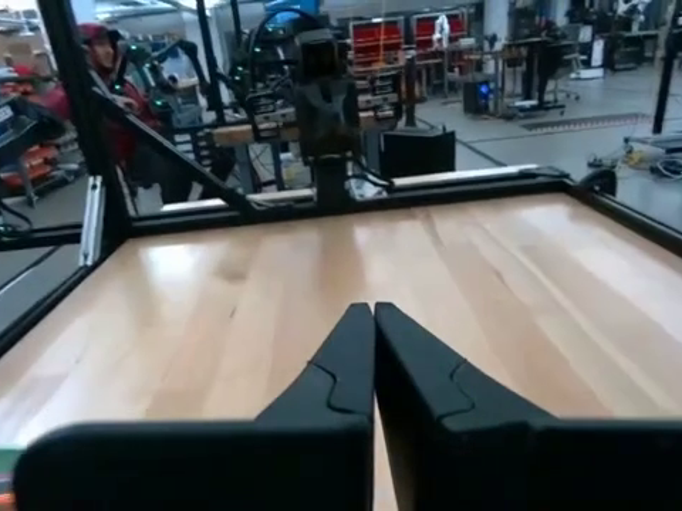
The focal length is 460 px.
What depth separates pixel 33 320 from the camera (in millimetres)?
494

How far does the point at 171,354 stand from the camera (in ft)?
1.332

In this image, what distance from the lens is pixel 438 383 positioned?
0.068 metres

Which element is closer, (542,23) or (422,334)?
(422,334)

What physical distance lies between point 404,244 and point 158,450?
577 mm

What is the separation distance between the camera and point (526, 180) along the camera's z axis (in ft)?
2.506

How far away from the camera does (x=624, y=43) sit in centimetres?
466.7

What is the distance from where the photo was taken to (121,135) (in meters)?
0.694

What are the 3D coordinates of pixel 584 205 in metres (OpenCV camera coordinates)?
(0.355, -0.074, 0.682)

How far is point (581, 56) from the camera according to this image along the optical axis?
477.9 centimetres

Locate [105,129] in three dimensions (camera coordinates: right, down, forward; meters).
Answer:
(-0.352, -0.188, 0.668)

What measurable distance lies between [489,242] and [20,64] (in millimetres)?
5037

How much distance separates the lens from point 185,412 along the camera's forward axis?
33.1 centimetres

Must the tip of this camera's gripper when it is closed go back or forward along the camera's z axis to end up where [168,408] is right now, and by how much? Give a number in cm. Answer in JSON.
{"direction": "forward", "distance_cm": 22.6}

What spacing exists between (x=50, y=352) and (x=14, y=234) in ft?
1.403

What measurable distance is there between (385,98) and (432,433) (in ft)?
1.891

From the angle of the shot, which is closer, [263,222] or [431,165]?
[263,222]

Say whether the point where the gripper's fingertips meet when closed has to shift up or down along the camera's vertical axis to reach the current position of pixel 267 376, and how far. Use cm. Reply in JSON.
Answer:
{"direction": "down", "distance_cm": 7.9}

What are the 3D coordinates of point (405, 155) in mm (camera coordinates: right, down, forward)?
(375, -587, 2705)

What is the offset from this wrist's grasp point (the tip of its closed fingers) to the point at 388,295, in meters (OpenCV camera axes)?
(0.042, 0.023, 0.365)

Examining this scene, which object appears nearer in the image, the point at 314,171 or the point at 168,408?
the point at 168,408

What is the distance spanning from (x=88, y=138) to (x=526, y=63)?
198.98 inches

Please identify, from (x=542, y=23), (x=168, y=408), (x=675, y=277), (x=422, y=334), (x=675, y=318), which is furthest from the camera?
(x=542, y=23)

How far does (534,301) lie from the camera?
44.5 cm

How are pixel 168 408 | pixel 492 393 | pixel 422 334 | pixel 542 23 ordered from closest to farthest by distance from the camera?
pixel 492 393
pixel 422 334
pixel 168 408
pixel 542 23

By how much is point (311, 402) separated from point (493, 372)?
1.055 feet

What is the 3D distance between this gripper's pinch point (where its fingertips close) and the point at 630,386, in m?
0.303
